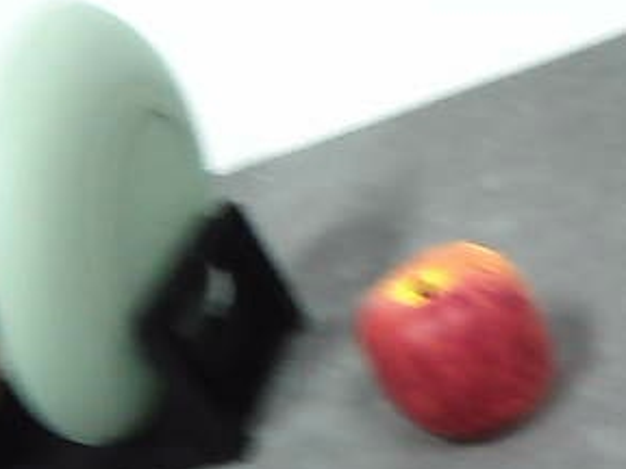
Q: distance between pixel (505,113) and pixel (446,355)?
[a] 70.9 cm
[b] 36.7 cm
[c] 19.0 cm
[b]
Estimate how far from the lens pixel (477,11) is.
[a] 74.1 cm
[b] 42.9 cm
[a]
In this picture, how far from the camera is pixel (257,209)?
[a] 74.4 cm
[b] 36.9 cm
[a]
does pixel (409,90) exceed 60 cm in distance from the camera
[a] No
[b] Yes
[b]
